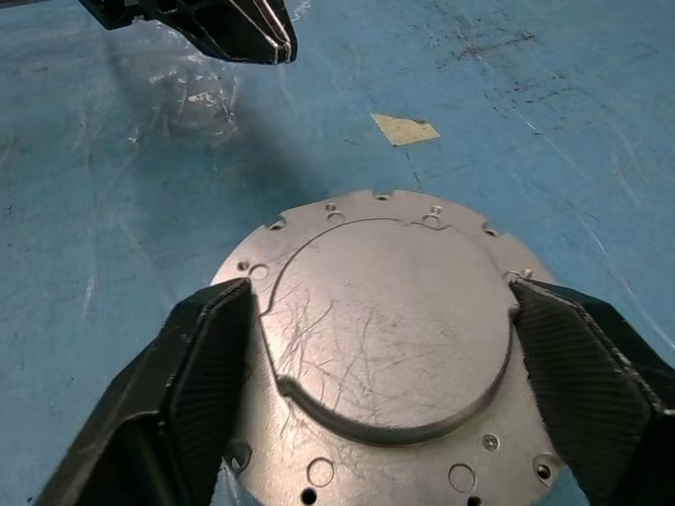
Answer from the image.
- the point at (237, 371) distance from viewpoint: 0.085 meters
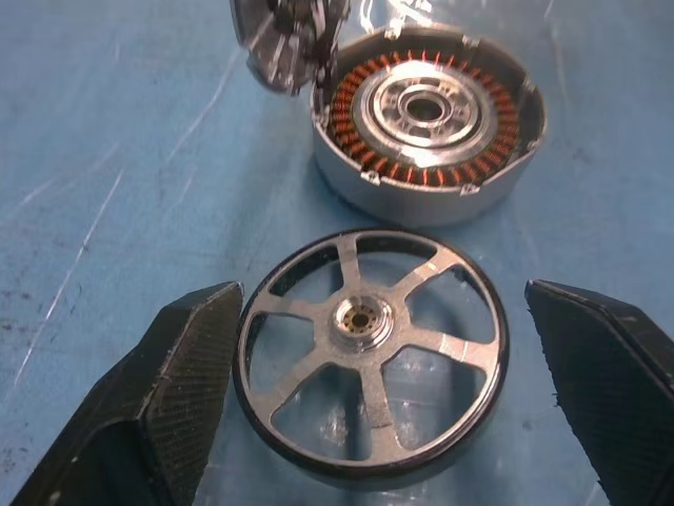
- the point at (526, 33) distance from viewpoint: 0.235 meters
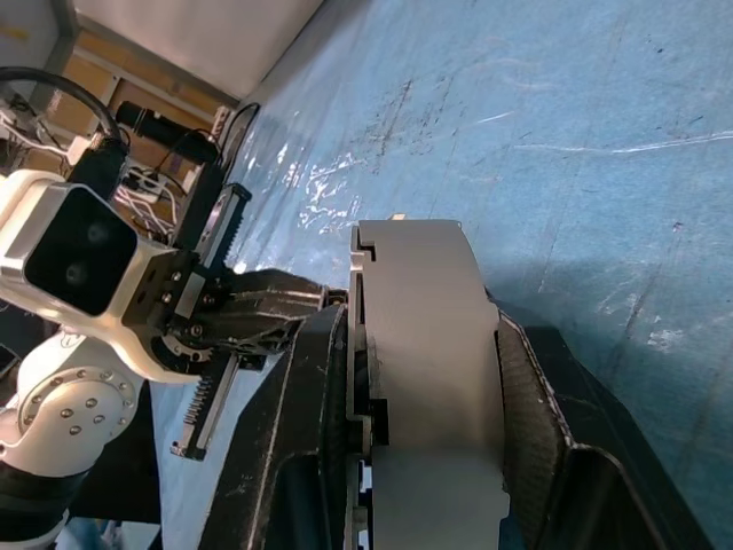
- the point at (403, 55) distance from viewpoint: 0.309 meters
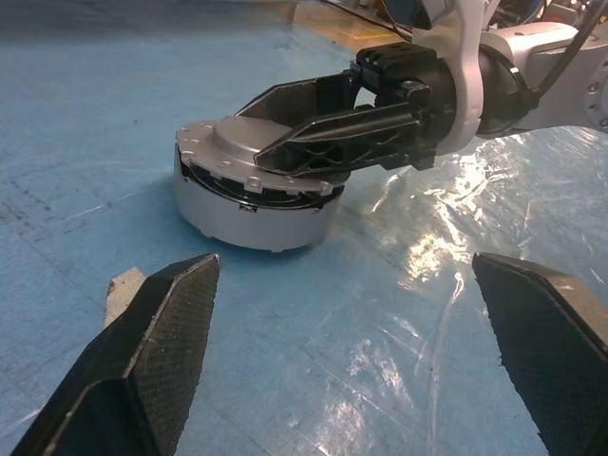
- the point at (297, 287) distance from viewpoint: 0.187 meters
